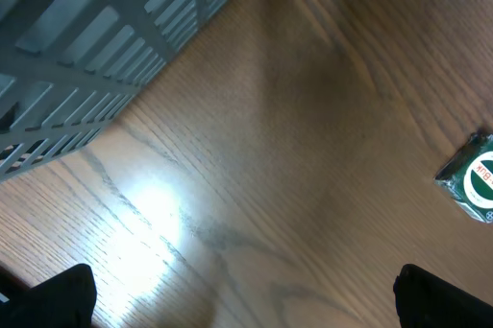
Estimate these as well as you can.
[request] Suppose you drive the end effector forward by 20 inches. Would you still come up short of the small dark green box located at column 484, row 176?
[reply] no
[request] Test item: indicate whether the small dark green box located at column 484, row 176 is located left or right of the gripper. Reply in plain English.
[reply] To grasp the small dark green box located at column 484, row 176, the jaws have to slide right.
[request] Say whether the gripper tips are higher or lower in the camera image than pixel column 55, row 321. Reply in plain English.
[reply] In the camera image, the gripper tips appear higher than pixel column 55, row 321.
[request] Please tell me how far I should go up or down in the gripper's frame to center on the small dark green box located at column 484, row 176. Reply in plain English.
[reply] In the end effector's frame, the vertical correction needed to align with the small dark green box located at column 484, row 176 is 2.4 inches down.
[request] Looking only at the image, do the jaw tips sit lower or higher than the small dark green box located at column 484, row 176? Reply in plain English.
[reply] The jaw tips are lower in the image.
